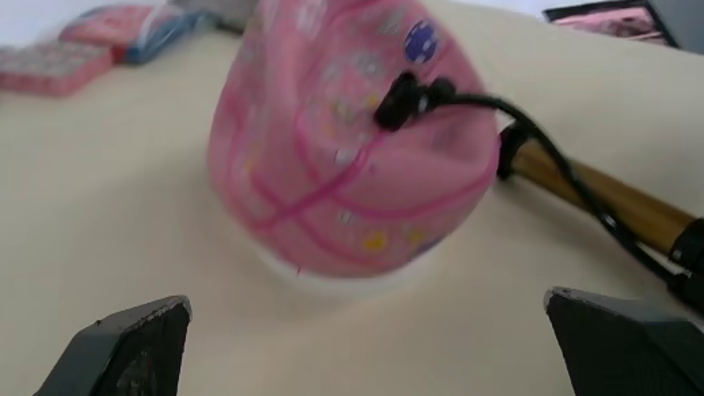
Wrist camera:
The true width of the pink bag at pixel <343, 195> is 12 cm.
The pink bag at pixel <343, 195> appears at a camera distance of 21 cm.
